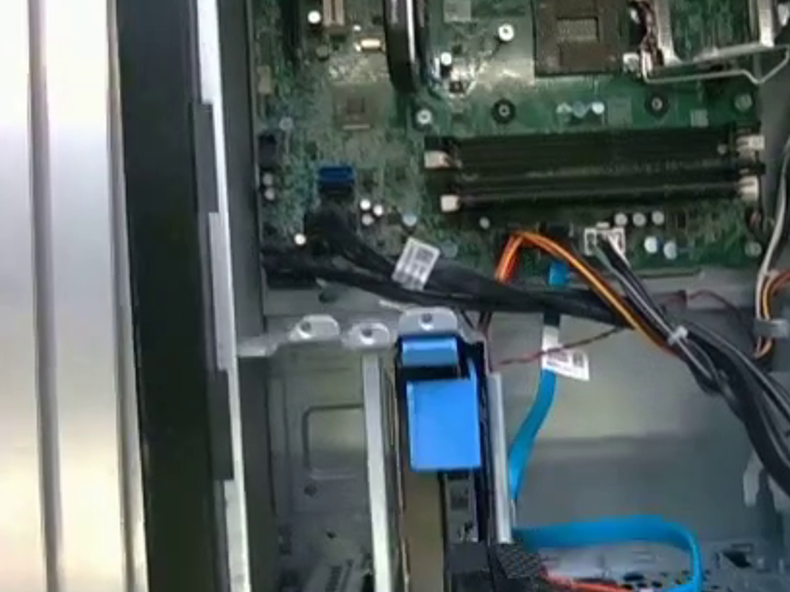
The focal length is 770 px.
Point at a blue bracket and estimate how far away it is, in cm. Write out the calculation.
Pixel: (438, 376)
Edges: (435, 337), (448, 468)
Span in pixels = sqrt((448 - 435)**2 + (468 - 337)**2) = 132 px
Actual span ~ 4.1 cm
Distance from the camera = focal length * actual span / span in pixels = 770 * 4.1 / 132 = 23.9 cm
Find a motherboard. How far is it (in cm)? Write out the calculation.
Pixel: (512, 4)
Edges: (254, 40), (773, 40)
Span in pixels = 773 - 254 = 519 px
Actual span ~ 24.6 cm
Distance from the camera = focal length * actual span / span in pixels = 770 * 24.6 / 519 = 36.5 cm
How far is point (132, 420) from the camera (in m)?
0.389
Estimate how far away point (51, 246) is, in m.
0.390
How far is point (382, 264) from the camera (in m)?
0.311
